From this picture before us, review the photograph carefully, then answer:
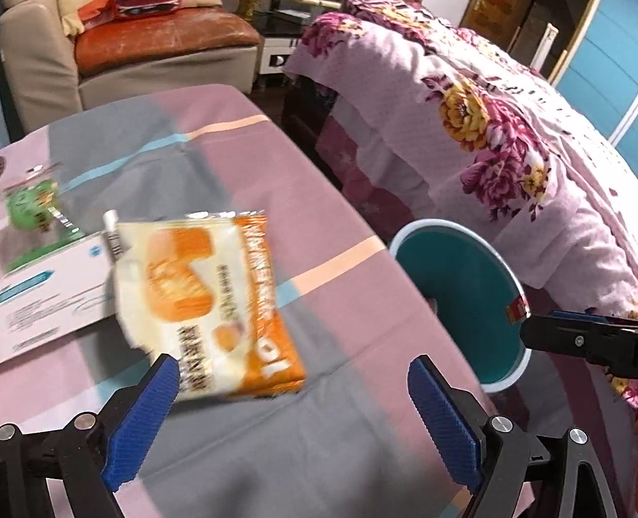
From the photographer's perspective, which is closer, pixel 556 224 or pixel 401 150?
pixel 556 224

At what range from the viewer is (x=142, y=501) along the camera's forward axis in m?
0.116

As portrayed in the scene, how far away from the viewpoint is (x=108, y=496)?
1.51 inches

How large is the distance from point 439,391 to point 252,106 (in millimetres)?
384

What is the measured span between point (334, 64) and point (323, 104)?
4.57 inches

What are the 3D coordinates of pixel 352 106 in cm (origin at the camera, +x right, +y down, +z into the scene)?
(7.6, -32.9, 61.2)

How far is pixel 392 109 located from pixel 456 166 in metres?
0.164

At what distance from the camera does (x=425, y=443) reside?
18.0 cm

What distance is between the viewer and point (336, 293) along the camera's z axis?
0.231 metres

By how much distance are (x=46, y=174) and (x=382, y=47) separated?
0.602 metres

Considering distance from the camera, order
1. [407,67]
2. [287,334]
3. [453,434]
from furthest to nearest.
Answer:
[407,67], [287,334], [453,434]

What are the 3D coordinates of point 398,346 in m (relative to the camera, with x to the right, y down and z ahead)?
(0.059, 0.064, 0.218)

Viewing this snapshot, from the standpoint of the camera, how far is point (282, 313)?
8.23 inches

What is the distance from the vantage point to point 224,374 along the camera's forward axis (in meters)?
0.153

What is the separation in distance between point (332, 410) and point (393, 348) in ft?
0.214

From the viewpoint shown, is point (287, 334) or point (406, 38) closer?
point (287, 334)

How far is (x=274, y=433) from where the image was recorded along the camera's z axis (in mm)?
163

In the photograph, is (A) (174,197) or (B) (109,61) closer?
(A) (174,197)

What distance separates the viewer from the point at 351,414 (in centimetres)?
18.2

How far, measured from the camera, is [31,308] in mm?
140

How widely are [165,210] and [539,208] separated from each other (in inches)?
18.32

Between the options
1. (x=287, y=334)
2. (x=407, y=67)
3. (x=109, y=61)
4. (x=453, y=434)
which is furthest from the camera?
(x=109, y=61)

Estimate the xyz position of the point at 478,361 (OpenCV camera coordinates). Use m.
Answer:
(0.245, 0.150, 0.409)
